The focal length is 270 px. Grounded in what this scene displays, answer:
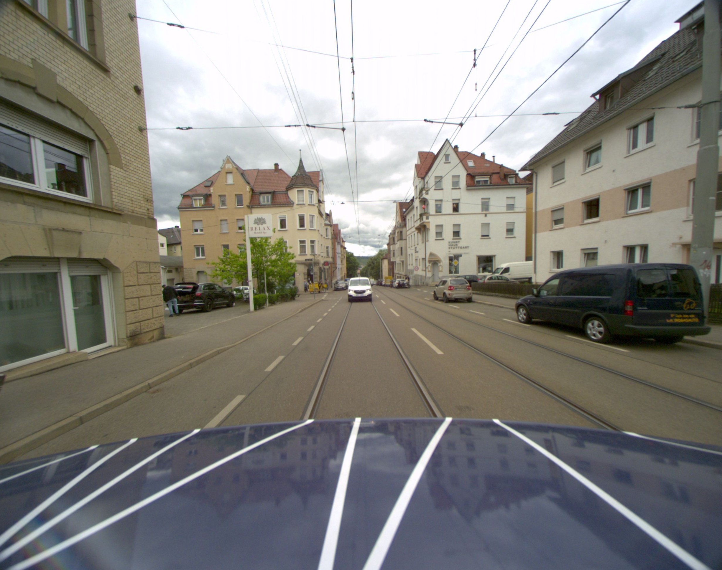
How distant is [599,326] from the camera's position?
19.5 ft

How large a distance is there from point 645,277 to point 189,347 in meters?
10.5

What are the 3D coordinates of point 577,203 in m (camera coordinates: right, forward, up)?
(13.05, 16.27, 4.88)

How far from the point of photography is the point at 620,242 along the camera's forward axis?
13.7 meters

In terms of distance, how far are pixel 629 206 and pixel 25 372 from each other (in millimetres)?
21715

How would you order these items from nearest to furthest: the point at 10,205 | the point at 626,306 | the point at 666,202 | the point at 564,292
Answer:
1. the point at 10,205
2. the point at 626,306
3. the point at 564,292
4. the point at 666,202

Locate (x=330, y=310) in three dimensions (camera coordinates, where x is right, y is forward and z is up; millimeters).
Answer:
(-1788, 15862, -1491)

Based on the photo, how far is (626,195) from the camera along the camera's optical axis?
13334 mm

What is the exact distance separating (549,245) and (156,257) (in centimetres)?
2205

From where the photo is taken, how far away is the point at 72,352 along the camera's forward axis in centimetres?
546

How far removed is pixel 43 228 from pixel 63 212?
52cm

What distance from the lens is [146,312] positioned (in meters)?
7.01

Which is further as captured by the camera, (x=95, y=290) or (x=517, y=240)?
(x=517, y=240)

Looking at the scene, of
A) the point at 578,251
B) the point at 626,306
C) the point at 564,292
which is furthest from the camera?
the point at 578,251

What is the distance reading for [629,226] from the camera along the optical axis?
13205mm

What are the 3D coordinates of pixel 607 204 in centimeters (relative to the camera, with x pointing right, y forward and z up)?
(1307, 1434, 425)

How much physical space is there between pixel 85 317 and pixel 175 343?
2168 mm

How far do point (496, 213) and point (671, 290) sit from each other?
3215 centimetres

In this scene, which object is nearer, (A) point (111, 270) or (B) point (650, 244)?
(A) point (111, 270)

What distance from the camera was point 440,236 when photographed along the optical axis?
3522 cm

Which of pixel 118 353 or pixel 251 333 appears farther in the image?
pixel 251 333

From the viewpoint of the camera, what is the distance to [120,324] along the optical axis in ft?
20.7

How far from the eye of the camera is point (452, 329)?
8925 mm
